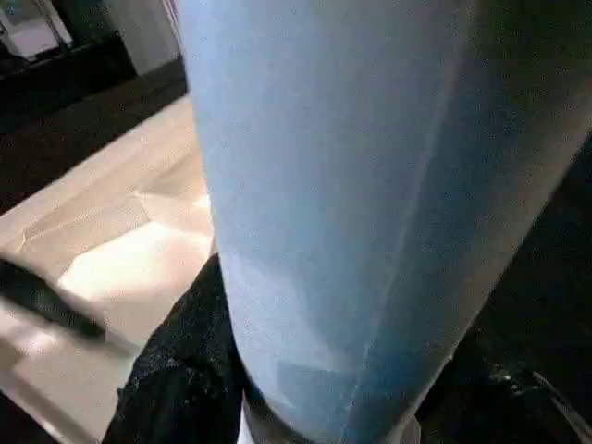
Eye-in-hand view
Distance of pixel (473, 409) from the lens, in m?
Pixel (473, 409) sits about 0.073 m away.
